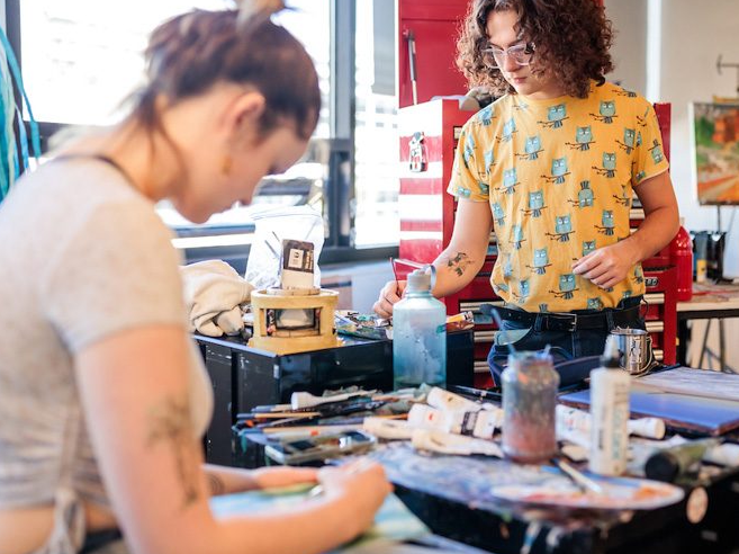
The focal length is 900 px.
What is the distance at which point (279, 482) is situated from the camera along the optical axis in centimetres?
117

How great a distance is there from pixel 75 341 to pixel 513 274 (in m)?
1.40

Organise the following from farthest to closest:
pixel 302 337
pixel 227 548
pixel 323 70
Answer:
pixel 323 70 → pixel 302 337 → pixel 227 548

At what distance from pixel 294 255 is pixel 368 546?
859 millimetres

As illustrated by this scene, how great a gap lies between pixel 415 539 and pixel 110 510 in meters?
0.37

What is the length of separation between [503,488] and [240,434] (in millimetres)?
488

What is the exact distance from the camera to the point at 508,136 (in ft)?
6.86

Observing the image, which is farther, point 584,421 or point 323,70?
point 323,70

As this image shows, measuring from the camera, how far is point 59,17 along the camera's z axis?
2.89 metres

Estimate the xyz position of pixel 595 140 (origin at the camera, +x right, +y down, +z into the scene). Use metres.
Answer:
(0.50, -0.31, 2.02)

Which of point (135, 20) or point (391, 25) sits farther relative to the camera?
point (391, 25)

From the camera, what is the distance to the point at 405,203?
3.11 meters

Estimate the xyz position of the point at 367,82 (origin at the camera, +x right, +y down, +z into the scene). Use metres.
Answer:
(-0.01, -0.87, 4.04)

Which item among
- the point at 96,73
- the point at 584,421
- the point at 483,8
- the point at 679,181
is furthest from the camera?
the point at 679,181

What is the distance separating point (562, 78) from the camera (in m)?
2.01

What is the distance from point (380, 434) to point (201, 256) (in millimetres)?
2036

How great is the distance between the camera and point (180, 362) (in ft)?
2.68

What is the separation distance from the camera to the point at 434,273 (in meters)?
2.04

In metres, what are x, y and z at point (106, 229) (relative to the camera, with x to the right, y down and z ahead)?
(-0.24, -0.04, 0.82)

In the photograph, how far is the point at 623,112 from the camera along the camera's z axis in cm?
205

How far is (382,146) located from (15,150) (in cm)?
251

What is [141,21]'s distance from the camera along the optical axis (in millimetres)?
3161

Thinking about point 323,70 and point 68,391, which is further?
point 323,70
